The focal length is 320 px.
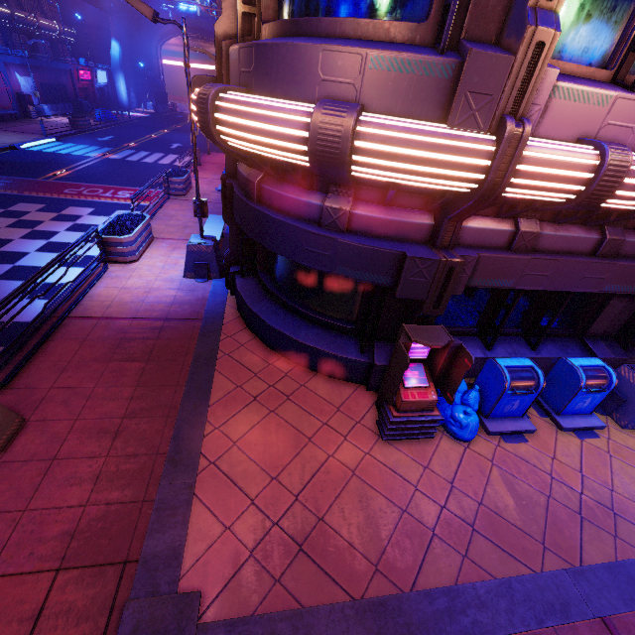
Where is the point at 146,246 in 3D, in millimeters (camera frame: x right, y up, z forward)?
(-5673, 2351, 10523)

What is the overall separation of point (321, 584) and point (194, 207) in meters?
8.78

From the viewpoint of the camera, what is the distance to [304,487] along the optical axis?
4750mm

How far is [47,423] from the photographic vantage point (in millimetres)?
5094

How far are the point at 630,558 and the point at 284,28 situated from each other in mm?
9258

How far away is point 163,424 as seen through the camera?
534cm

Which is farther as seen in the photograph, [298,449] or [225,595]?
[298,449]

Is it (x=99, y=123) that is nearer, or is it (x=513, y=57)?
(x=513, y=57)

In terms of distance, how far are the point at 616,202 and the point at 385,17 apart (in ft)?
13.8

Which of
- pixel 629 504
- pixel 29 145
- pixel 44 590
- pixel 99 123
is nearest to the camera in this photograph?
pixel 44 590

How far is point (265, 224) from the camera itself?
5852 millimetres

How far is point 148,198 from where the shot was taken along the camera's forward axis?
1551 cm

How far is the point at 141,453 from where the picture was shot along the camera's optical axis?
4871mm

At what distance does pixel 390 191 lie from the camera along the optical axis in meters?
4.50

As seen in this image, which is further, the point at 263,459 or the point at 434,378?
the point at 434,378

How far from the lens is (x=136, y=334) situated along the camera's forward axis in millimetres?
7074

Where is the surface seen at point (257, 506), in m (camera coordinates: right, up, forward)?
(-0.84, -2.65, 4.46)

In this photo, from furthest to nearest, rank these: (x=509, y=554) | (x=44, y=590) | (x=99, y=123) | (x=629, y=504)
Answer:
(x=99, y=123) → (x=629, y=504) → (x=509, y=554) → (x=44, y=590)

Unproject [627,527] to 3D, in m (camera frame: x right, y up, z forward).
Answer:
(4.75, -3.21, 4.86)

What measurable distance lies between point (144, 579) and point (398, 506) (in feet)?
11.0

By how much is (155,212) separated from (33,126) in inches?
972

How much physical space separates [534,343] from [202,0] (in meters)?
65.9

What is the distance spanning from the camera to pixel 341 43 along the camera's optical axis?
3984mm
